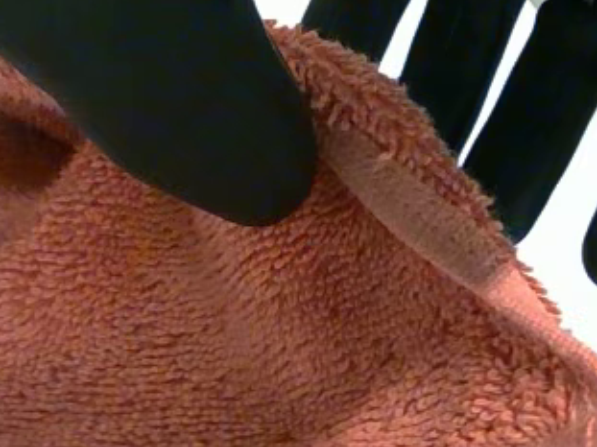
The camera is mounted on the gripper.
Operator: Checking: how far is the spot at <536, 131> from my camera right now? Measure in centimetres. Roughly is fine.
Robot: 13 cm.
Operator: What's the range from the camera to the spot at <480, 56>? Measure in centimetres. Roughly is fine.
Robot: 14 cm.
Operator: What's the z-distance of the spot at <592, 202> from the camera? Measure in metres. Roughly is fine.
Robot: 0.46 m.
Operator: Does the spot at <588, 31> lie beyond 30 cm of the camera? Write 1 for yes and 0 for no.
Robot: 0
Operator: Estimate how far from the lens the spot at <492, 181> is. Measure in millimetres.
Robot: 134 mm.
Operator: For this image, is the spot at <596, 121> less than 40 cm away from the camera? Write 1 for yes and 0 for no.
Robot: 0
